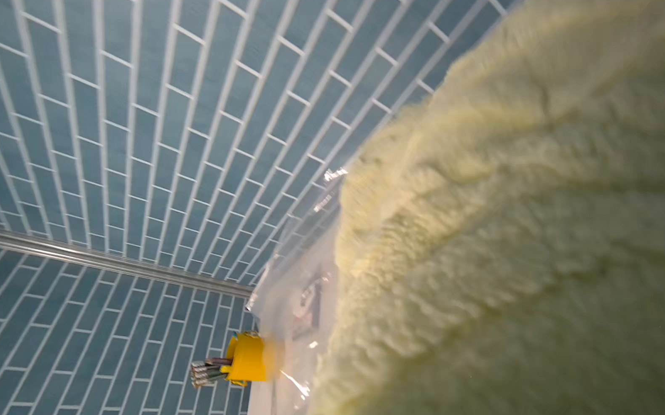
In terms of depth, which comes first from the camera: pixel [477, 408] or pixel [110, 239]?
pixel [477, 408]
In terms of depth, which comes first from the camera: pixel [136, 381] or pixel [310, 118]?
pixel [310, 118]
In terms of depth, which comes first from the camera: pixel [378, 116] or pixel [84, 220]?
pixel [378, 116]
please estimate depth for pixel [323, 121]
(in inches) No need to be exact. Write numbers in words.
twenty inches
